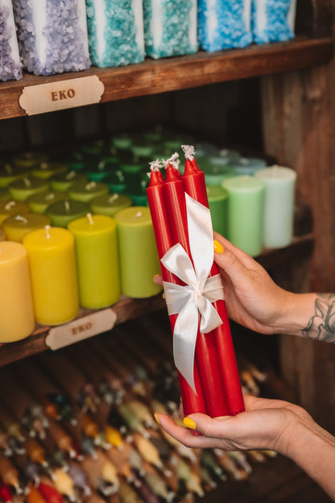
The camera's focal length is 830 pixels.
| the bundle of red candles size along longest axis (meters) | 0.273 |
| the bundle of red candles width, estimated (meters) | 0.059 |
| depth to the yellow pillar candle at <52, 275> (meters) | 0.975 |
